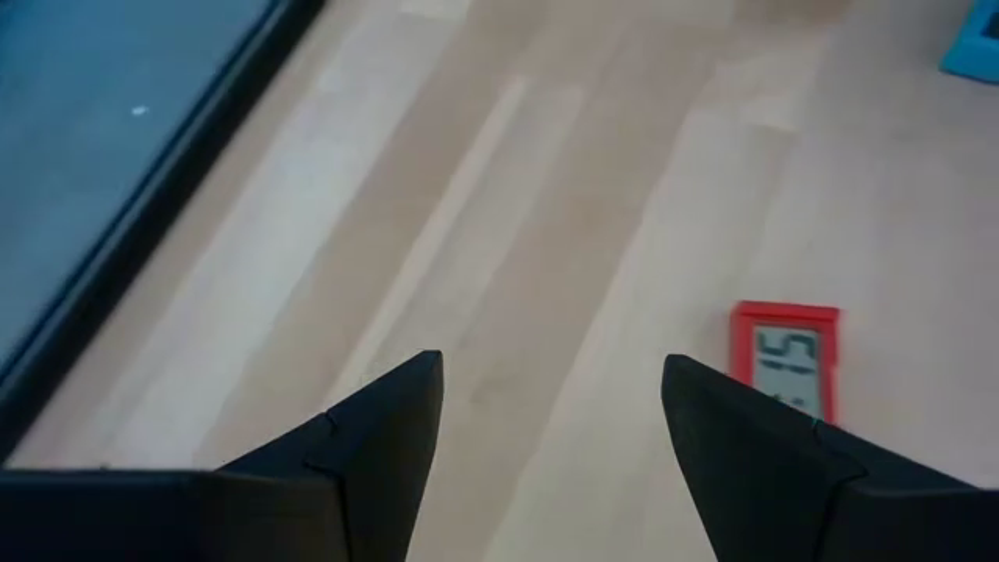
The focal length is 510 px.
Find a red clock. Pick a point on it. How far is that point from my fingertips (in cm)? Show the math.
Where the fingertips would meet: at (551, 374), depth ≈ 11.0 cm
Red clock: at (785, 345), depth ≈ 18.3 cm
Ahead = object depth - fingertip depth = 18.3 - 11.0 = 7.3 cm
Right of the fingertips ≈ 9.3 cm
Down from the fingertips ≈ 0.3 cm
Straight-line distance = sqrt(ahead^2 + right^2 + down^2) = sqrt(7.3^2 + 9.3^2 + 0.3^2) = 11.8 cm
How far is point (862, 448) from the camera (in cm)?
6.6
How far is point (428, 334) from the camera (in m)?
0.229
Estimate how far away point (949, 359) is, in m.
0.180
